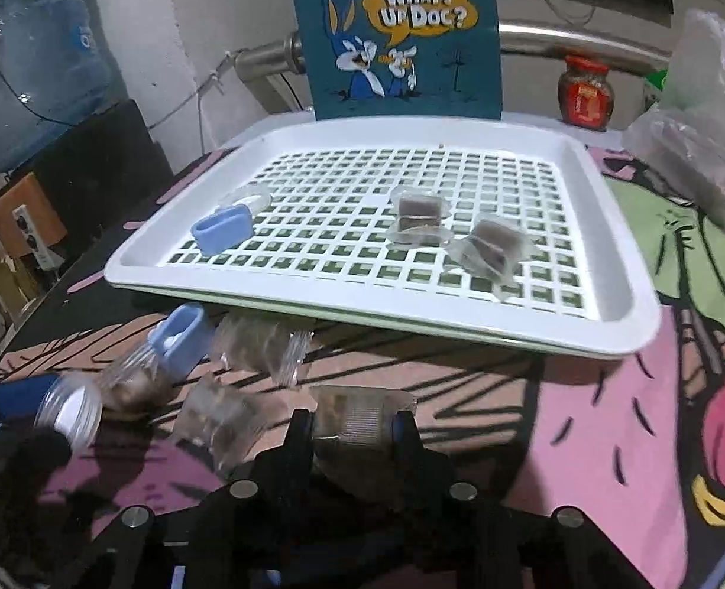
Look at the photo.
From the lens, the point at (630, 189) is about 25.7cm away.
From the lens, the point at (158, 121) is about 50.8cm away.
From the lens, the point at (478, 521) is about 6.4cm away.
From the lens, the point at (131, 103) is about 42.9cm away.
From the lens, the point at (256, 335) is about 16.0cm away.
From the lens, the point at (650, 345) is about 14.2cm away.
